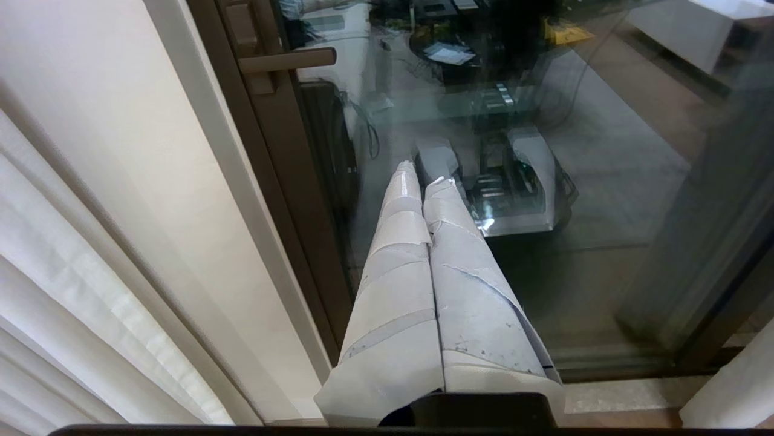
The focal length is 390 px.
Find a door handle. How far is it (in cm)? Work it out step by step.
Position in the image: (287, 60)
Edges: (239, 66), (337, 55)
Apparent size = sqrt((337 - 239)**2 + (66 - 55)**2) = 99 px
Physical size ~ 11.8 cm
Depth = focal length * physical size / apparent size = 390 * 11.8 / 99 = 46.5 cm
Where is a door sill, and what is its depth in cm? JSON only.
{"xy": [623, 393], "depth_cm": 111.7}
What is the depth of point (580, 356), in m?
1.140
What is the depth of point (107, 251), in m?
0.512
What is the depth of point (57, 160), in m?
0.456
